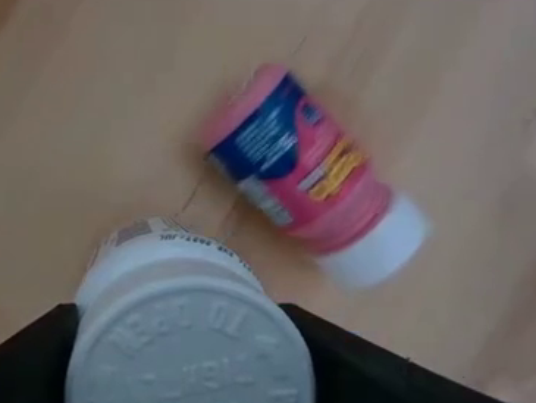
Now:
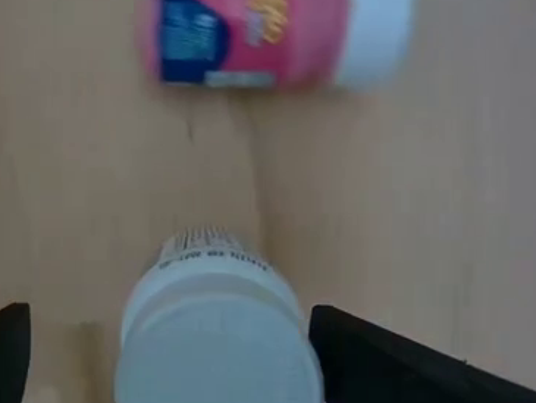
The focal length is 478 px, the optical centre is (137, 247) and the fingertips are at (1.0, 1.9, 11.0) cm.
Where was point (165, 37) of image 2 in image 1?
[248, 127]
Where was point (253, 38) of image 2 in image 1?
[303, 184]
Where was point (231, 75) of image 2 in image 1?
[264, 193]
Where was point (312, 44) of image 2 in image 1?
[334, 224]
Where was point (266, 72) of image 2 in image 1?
[288, 214]
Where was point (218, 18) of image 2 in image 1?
[295, 151]
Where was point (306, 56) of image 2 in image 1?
[322, 228]
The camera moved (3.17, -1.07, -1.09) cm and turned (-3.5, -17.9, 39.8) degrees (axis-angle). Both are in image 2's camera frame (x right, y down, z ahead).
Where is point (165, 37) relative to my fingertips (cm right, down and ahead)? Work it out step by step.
Same point in image 1: (248, 127)
Lens distortion: small
Without the rotation = (248, 127) rotated by (3.5, 17.9, -39.8) degrees = (282, -18)
Shift in x = 282 − 165 = 117 px
Pixels from centre = 282 − 137 = 145 px
Depth = (focal length × move right − pixels from centre × move ahead) / shift = (478 × 3.17 − 145 × (-1.09)) / 117 = (1515.26 − (-158.05)) / 117 = 1673.31 / 117 = 14.3 cm
Right of the camera = (x − centre x) × depth / focal length = (165 − 137) × 14.3 / 478 = 0.8 cm
Down from the camera = (y − centre y) × depth / focal length = (37 − 247) × 14.3 / 478 = -6.3 cm
From the fingertips = (right, down, depth) − fingertips = (0.8, -6.3, 14.3) − (1.0, 1.9, 11.0) = (-0.2, -8.2, 3.3) cm
Between the fingers? no
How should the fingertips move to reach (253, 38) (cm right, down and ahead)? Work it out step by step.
Same point in image 1: (303, 184)
Lens distortion: small
Without the rotation = (303, 184) rotated by (3.5, 17.9, -39.8) degrees = (378, -19)
Shift in x = 378 − 253 = 125 px
Pixels from centre = 378 − 137 = 241 px
Depth = (focal length × move right − pixels from centre × move ahead) / shift = (478 × 3.17 − 241 × (-1.09)) / 125 = (1515.26 − (-262.69)) / 125 = 1777.95 / 125 = 14.2 cm
Right of the camera = (x − centre x) × depth / focal length = (253 − 137) × 14.2 / 478 = 3.4 cm
Down from the camera = (y − centre y) × depth / focal length = (38 − 247) × 14.2 / 478 = -6.2 cm
From the fingertips = (right, down, depth) − fingertips = (3.4, -6.2, 14.2) − (1.0, 1.9, 11.0) = (2.4, -8.1, 3.2) cm
Between the fingers? no
